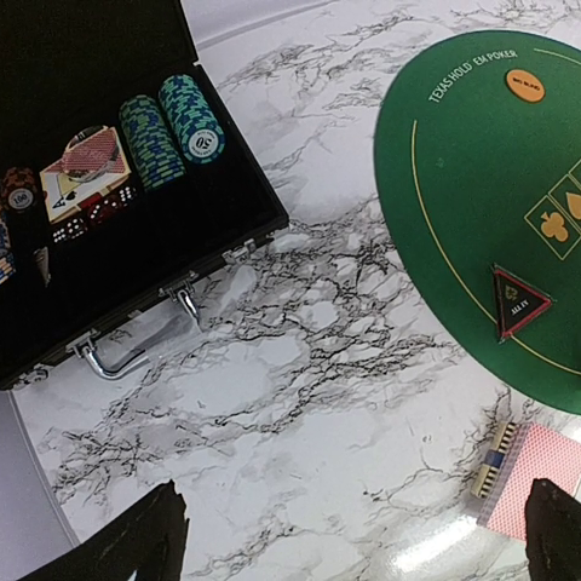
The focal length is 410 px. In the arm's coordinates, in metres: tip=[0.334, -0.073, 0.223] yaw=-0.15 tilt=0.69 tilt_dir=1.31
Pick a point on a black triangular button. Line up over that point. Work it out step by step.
Black triangular button: pixel (521, 303)
Where the gripper would land: (329, 438)
Offset right in the image ≈ 0.167 m
Offset up in the image ≈ 0.107 m
Image right, in the arm's axes = (cos(yaw), sin(yaw)) = (cos(-0.15), sin(-0.15)) = (0.989, -0.149)
Image up, in the arm's axes = (-sin(yaw), cos(yaw)) = (0.149, 0.989)
Move = offset right · image right + offset up · image up = 0.167 · (0.989, -0.149) + 0.107 · (0.149, 0.989) = (0.181, 0.081) m
Goal = tip + move = (0.334, -0.073) + (0.181, 0.081) = (0.515, 0.008) m
Length of the move = √(0.181² + 0.081²) = 0.198 m
Lined up before moving (within 0.02 m)? 0.198 ≥ 0.02, so no
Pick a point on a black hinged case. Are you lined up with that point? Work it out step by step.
Black hinged case: pixel (47, 69)
Where the gripper would land: (329, 438)
Offset right in the image ≈ -0.260 m
Offset up in the image ≈ 0.293 m
Image right, in the arm's axes = (cos(yaw), sin(yaw)) = (cos(-0.15), sin(-0.15)) = (0.989, -0.149)
Image up, in the arm's axes = (-sin(yaw), cos(yaw)) = (0.149, 0.989)
Move = offset right · image right + offset up · image up = -0.260 · (0.989, -0.149) + 0.293 · (0.149, 0.989) = (-0.213, 0.329) m
Goal = tip + move = (0.334, -0.073) + (-0.213, 0.329) = (0.121, 0.256) m
Length of the move = √((-0.213)² + 0.329²) = 0.392 m
Lined up (within 0.02 m)? 0.392 ≥ 0.02, so no
